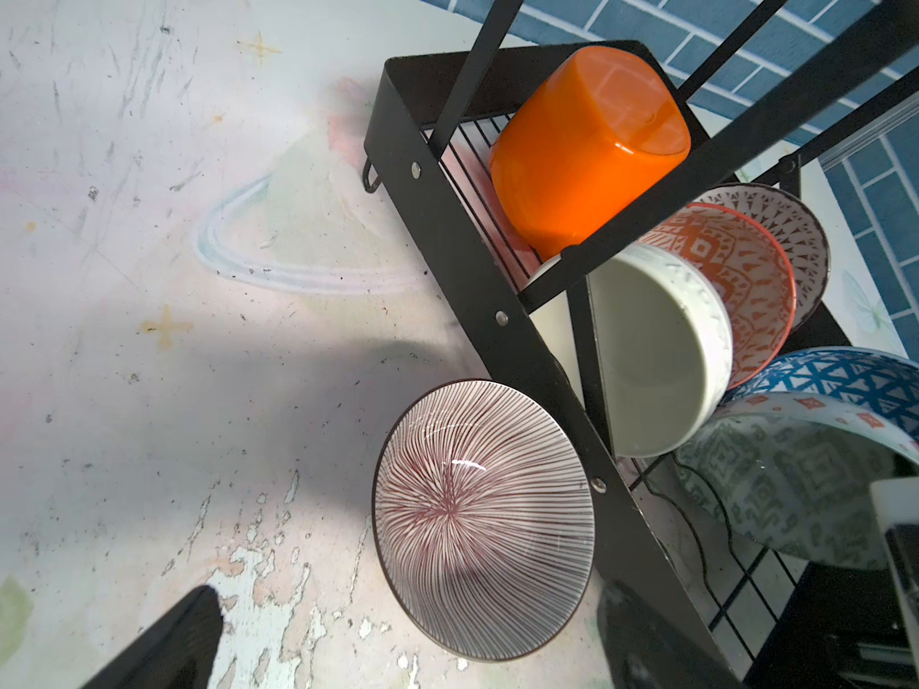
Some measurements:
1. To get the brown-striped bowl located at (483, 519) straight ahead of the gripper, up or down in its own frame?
down
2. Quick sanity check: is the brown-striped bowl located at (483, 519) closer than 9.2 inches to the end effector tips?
yes
